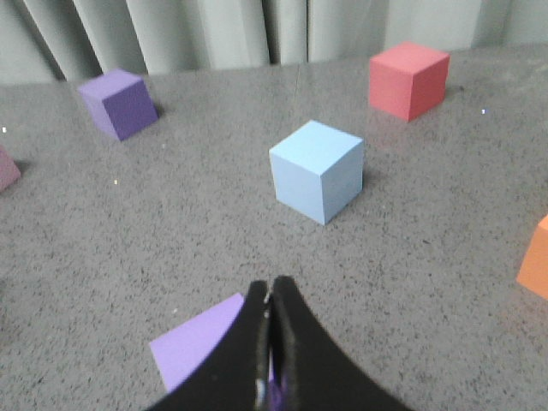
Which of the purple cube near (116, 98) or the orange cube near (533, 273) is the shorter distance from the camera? The orange cube is closest.
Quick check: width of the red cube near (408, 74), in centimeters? Around 8.5 centimeters, I'd say.
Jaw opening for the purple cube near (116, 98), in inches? It's about 3.0 inches across.
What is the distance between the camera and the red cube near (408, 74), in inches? Looks like 17.7 inches.
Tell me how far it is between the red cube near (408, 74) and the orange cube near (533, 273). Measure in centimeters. Best guess: 23.9 centimeters.
